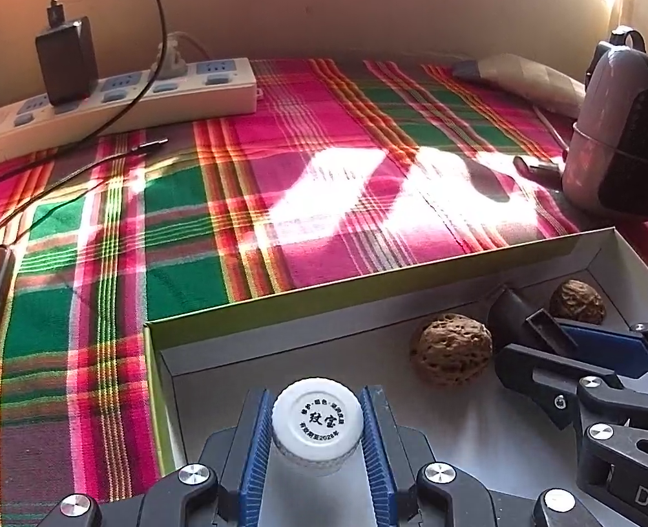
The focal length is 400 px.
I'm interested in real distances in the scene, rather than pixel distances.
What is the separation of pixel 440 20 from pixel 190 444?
1.688ft

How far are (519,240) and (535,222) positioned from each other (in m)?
0.03

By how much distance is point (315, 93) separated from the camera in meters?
0.33

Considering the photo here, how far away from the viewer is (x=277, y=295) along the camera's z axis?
0.425ft

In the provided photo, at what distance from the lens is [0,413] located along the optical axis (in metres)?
0.12

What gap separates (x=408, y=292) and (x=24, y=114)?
32.7 cm

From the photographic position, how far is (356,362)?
15.2 centimetres

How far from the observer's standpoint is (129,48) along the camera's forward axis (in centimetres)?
35.3

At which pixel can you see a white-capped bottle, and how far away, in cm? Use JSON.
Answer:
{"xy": [316, 424], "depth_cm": 10.5}

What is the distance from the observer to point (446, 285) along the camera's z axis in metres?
0.16

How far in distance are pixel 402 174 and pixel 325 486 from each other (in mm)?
195

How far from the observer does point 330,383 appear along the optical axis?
114mm

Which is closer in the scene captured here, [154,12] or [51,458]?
[51,458]

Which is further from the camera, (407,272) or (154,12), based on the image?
(154,12)

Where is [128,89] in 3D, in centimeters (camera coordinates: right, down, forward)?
(-15.2, -14.1, 26.8)

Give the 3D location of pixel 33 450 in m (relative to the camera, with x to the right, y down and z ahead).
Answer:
(-0.112, 0.069, 0.110)

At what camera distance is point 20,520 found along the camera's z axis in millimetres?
90

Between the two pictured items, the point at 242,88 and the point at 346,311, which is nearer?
the point at 346,311
